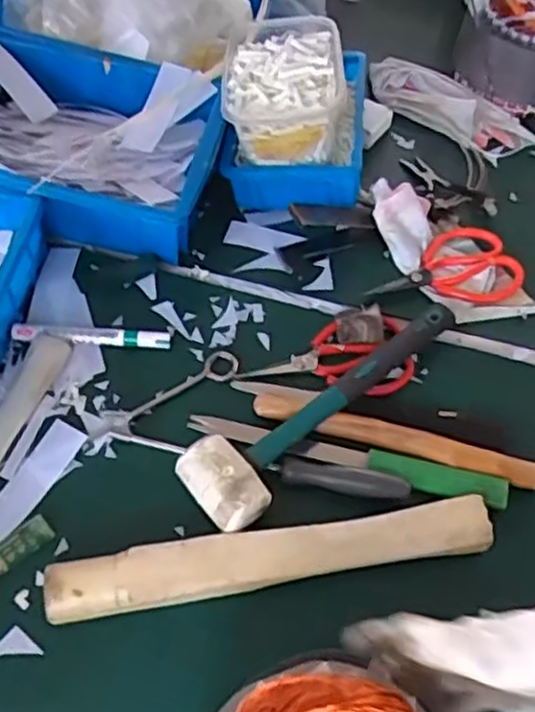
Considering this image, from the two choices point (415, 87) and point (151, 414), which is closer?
point (151, 414)

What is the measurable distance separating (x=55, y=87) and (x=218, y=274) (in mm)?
268

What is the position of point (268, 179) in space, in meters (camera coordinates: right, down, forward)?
(0.001, -0.173, 0.703)

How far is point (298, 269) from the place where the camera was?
71.3 cm

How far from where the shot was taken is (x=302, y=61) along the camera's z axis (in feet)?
2.239

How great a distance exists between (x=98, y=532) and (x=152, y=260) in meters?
0.262

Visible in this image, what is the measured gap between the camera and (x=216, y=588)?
20.89 inches

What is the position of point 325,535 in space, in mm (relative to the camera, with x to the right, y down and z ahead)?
(44, 136, 550)

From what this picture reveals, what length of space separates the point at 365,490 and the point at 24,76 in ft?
1.740

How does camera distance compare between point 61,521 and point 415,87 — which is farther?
point 415,87

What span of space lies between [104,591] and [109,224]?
324 mm

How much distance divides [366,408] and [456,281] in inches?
6.75

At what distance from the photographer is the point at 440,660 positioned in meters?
0.396

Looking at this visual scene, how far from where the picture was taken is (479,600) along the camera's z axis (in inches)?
21.71

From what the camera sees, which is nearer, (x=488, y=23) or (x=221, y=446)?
(x=221, y=446)

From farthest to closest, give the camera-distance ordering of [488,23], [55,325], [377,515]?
[488,23] → [55,325] → [377,515]

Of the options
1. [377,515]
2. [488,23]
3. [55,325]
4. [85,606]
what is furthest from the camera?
[488,23]

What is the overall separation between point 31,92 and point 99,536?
45.5 cm

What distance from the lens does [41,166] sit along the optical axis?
2.162 ft

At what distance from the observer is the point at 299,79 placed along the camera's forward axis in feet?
2.176

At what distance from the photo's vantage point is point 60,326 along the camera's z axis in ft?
2.153

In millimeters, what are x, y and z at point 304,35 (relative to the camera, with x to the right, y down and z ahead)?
(39, -333, 733)

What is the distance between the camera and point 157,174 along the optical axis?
68.7 cm
